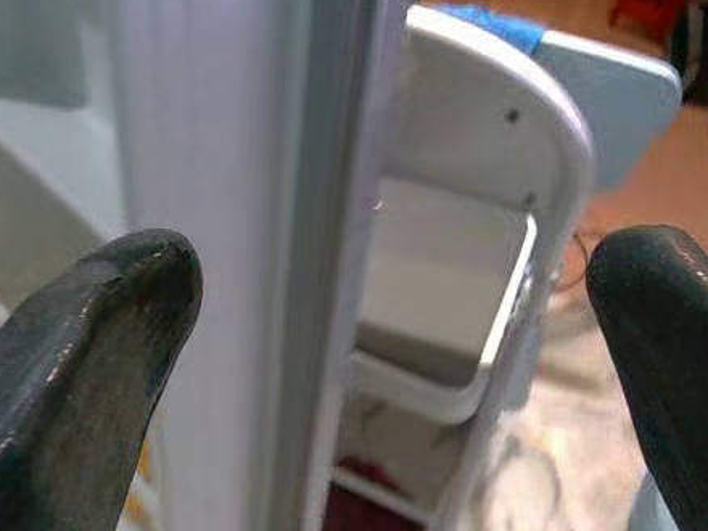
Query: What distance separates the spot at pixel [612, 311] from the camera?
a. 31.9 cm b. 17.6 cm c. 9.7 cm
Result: c
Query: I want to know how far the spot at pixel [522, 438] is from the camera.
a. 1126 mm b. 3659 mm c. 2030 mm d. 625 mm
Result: a
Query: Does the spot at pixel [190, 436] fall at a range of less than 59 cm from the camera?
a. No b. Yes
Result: b
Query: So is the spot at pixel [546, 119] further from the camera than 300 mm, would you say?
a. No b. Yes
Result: b
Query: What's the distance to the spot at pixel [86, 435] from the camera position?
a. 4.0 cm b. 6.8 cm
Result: b
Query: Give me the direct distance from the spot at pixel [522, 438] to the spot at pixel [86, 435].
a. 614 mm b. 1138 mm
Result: b
